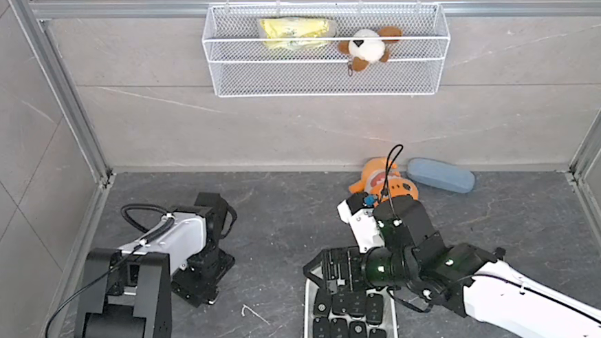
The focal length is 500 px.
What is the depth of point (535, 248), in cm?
108.5
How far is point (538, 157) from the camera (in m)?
1.26
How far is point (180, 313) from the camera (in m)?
0.99
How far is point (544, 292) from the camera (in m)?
0.54
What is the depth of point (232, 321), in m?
0.98
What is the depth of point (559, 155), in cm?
124.8
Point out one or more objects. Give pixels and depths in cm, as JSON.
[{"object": "blue glasses case", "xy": [441, 175], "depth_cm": 117.9}]
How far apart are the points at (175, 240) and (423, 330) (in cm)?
52.5
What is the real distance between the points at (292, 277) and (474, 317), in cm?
50.1
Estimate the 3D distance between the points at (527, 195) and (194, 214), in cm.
80.5
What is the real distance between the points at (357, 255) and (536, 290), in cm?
26.2
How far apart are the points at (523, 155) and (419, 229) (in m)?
0.73
